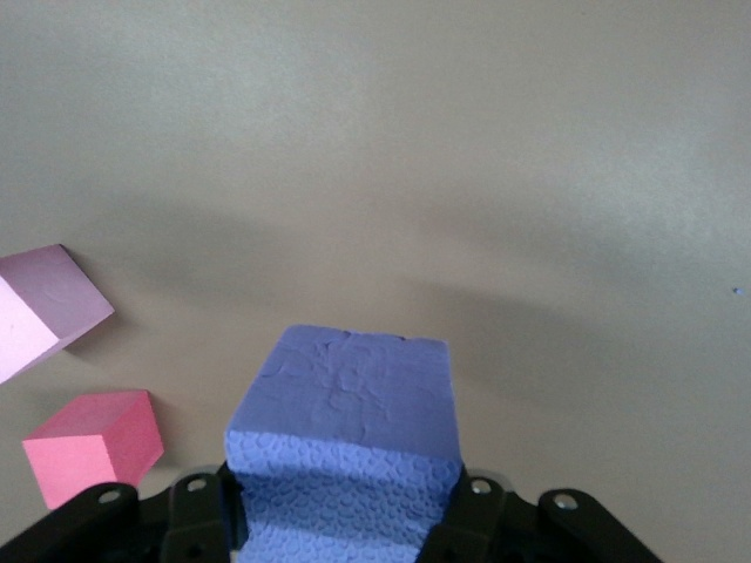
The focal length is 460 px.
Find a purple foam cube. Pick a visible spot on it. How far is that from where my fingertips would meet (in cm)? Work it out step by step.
Where the fingertips would meet: pixel (350, 458), depth: about 16.4 cm
Purple foam cube: pixel (343, 434), depth: about 11.8 cm
Ahead = object depth - fingertip depth = 11.8 - 16.4 = -4.6 cm
Right of the fingertips: about 0.1 cm
Down from the fingertips: about -2.4 cm
Total distance = sqrt(ahead^2 + right^2 + down^2) = sqrt((-4.6)^2 + 0.1^2 + (-2.4)^2) = 5.2 cm
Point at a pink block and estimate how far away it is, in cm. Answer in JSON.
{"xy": [102, 439], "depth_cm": 31.0}
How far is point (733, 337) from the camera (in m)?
0.331
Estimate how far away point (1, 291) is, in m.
0.281
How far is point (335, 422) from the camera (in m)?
0.122
